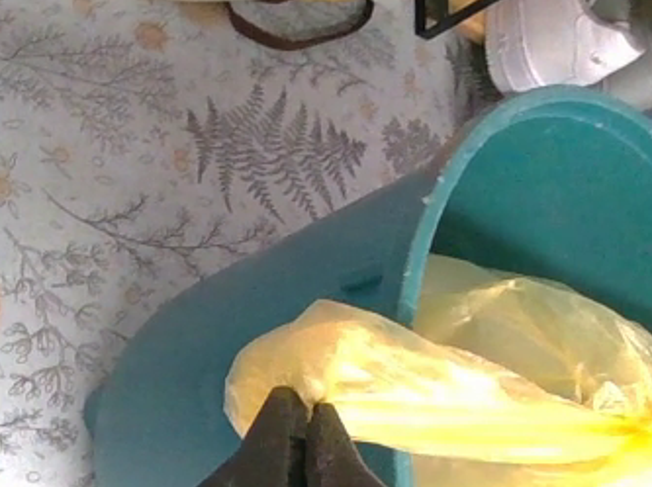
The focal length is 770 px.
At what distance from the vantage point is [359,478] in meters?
0.10

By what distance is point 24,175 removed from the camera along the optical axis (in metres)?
0.42

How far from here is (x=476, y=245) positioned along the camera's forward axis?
0.38 m

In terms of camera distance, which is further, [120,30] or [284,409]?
[120,30]

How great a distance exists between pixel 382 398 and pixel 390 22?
0.55 meters

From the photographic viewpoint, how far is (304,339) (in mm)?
155

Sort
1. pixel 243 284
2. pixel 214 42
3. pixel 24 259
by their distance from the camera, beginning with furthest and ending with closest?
pixel 214 42 → pixel 24 259 → pixel 243 284

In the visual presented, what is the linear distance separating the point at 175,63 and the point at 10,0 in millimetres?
105

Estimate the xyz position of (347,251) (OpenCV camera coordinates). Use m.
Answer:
(0.007, 0.003, 0.237)

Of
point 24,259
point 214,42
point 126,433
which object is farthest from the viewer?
point 214,42

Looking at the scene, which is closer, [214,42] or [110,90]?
[110,90]

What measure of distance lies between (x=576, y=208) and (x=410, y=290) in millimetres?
178

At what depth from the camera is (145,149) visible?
47.6cm

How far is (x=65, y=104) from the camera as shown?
448 mm

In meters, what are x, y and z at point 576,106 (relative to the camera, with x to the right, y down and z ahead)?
(0.090, -0.048, 0.281)

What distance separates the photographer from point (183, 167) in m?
0.49

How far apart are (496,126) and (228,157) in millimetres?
305

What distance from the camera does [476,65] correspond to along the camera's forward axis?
716 mm

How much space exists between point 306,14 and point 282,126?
9.7 cm

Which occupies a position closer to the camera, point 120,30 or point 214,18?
point 120,30

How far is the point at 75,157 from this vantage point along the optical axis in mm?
444

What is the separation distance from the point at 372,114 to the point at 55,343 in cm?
32.0

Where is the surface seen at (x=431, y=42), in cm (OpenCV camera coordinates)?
(9.2, -17.4, 68.7)
